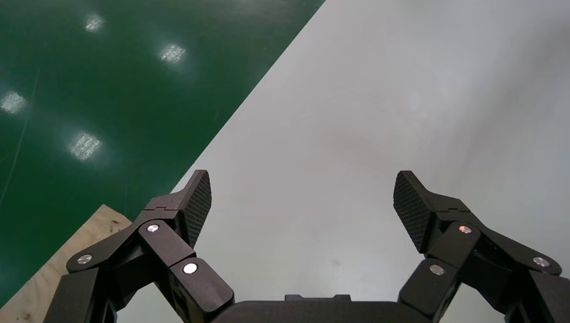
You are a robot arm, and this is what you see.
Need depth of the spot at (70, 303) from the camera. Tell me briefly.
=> The z-distance from the camera to the spot at (70, 303) is 75 millimetres.
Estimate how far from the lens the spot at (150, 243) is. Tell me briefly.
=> In camera coordinates, the spot at (150, 243) has a depth of 97 millimetres.
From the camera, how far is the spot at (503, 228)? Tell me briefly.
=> The range from the camera to the spot at (503, 228) is 406 millimetres.
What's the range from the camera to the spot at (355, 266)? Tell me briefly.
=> The depth of the spot at (355, 266) is 391 millimetres.
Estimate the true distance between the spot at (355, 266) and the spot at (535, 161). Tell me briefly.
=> Straight-line distance, the spot at (355, 266) to the spot at (535, 161): 323 millimetres.
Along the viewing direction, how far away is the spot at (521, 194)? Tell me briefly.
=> Relative to the camera, the spot at (521, 194) sits at a depth of 423 millimetres.
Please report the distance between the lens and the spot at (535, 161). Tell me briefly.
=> The estimated depth of the spot at (535, 161) from the camera is 441 millimetres.
